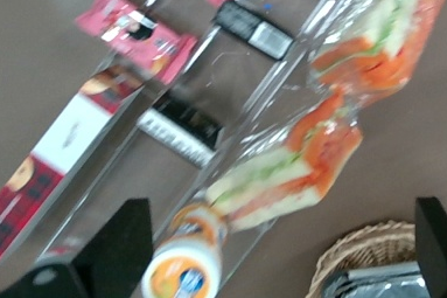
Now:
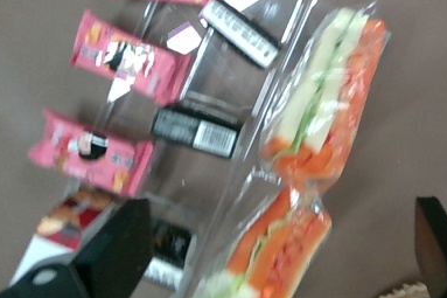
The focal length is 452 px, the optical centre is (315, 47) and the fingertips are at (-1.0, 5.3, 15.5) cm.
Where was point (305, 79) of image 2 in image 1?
out of view
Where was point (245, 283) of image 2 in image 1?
[299, 160]
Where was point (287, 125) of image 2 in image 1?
[370, 30]
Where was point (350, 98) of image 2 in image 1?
[420, 25]
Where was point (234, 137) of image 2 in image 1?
[288, 43]
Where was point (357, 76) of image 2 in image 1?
[427, 8]
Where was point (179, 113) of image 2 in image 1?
[243, 10]
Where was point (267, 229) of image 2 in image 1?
[316, 125]
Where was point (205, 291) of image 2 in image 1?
[250, 164]
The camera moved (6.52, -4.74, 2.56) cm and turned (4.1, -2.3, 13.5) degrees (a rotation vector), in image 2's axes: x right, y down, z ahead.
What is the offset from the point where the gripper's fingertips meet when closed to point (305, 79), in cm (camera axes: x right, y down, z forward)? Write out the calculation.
Same point in image 1: out of view, so can't triangulate
Depth ≈ 30.9 cm
Right of the camera = (x - centre x) · depth / focal length = (305 - 315) · 30.9 / 452 = -0.7 cm
Down from the camera = (y - centre y) · depth / focal length = (79 - 47) · 30.9 / 452 = 2.2 cm
From the fingertips = (right, down, depth) - fingertips = (-0.7, 2.2, 30.9) - (-1.0, 5.3, 15.5) = (0.3, -3.1, 15.4) cm
Would the fingertips close on that exact spot? no
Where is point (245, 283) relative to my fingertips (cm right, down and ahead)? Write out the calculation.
Same point in image 1: (299, 160)
Lens distortion: small
Without the rotation = (299, 160) rotated by (-4.1, 2.3, -13.5) degrees = (348, 193)
Disparity in x = 348 - 245 = 103 px
Pixels from centre = 348 - 315 = 33 px
Depth = (focal length · move right - pixels from centre · move ahead) / disparity = (452 · 6.52 - 33 · 2.56) / 103 = (2947.04 - 84.48) / 103 = 2862.56 / 103 = 27.8 cm
Right of the camera ≈ -4.4 cm
Down from the camera ≈ 14.6 cm
From the fingertips = (right, down, depth) - fingertips = (-4.4, 14.6, 27.8) - (-1.0, 5.3, 15.5) = (-3.4, 9.3, 12.3) cm
Would the fingertips close on that exact spot? no
